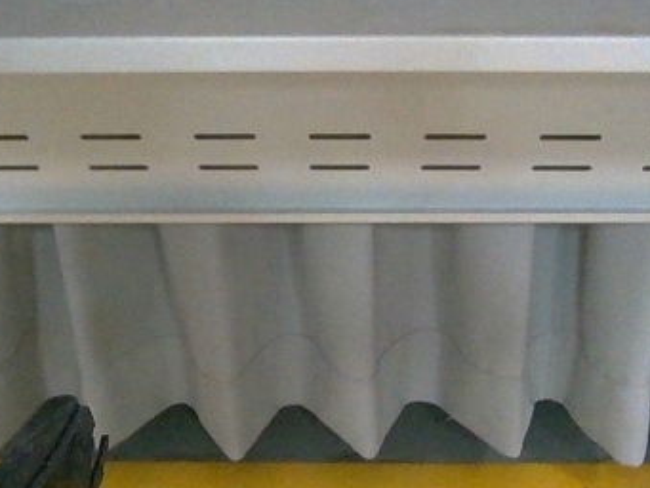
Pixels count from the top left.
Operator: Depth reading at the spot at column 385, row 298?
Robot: About 29in.
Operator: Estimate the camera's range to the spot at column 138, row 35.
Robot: About 19in.
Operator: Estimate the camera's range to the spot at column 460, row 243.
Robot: About 27in.
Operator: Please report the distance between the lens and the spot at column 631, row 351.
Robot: About 27in.
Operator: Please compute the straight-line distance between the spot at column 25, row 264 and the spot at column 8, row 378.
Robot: About 4in.
